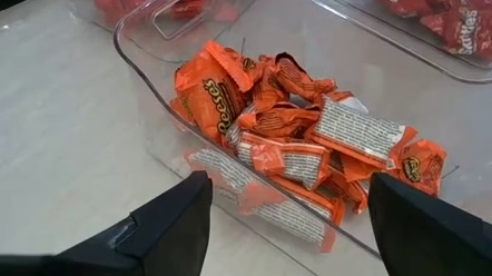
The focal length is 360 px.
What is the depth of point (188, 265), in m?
0.083
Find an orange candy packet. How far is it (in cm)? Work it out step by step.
Position in the image: (296, 82)
Edges: (276, 65), (323, 92)
Size in the image = √((323 - 276)² + (92 - 65)²) = 54 px
Real size ≈ 4.5 cm
Distance from the camera = focal length · real size / size in the image = 360 · 4.5 / 54 = 30.0 cm
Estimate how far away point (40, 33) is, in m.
0.334
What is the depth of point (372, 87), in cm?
37.1
